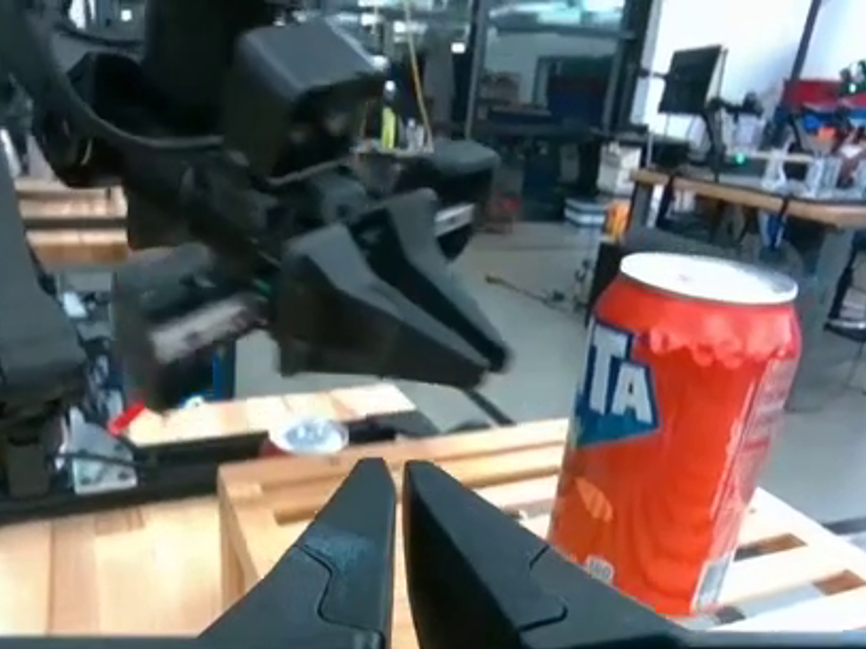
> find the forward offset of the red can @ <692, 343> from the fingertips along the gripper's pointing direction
0.100 m
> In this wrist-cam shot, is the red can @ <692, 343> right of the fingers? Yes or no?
yes
